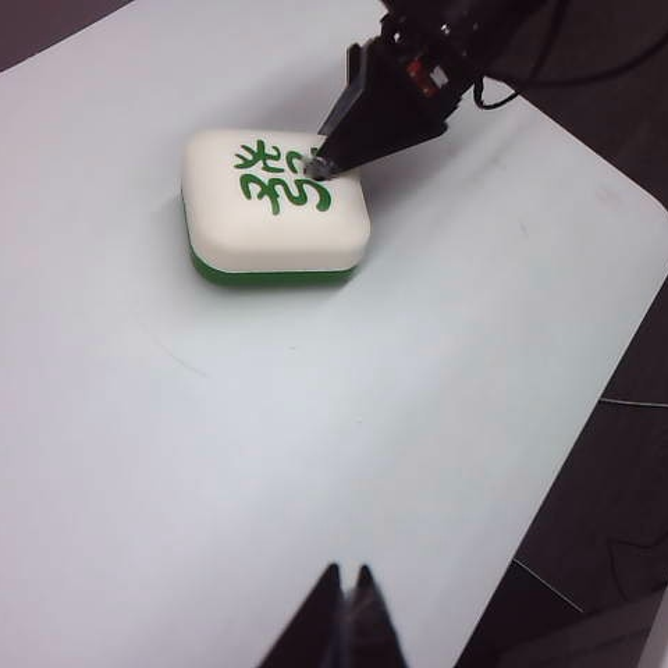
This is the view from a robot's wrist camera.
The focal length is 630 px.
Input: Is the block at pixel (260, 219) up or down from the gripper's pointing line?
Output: down
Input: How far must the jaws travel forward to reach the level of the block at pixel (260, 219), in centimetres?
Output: approx. 27.7cm
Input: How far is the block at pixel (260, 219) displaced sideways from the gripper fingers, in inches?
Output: left: 3.0in
